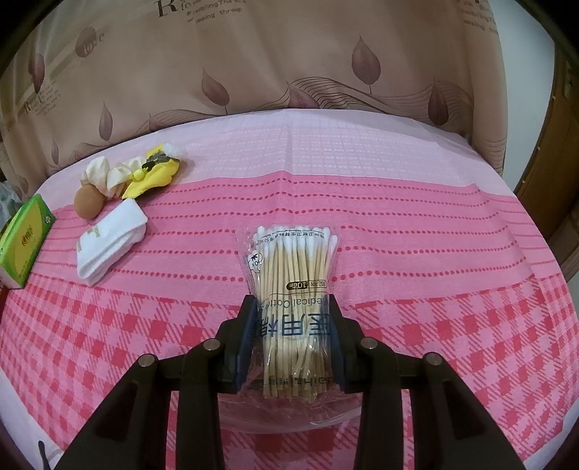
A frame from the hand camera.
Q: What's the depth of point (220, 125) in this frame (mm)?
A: 311
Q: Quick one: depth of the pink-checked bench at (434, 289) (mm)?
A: 121
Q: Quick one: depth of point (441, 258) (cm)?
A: 13.6
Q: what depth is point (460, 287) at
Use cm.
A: 11.9
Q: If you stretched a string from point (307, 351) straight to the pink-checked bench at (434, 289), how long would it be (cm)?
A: 9.3
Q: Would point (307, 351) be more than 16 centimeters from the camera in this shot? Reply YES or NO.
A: NO
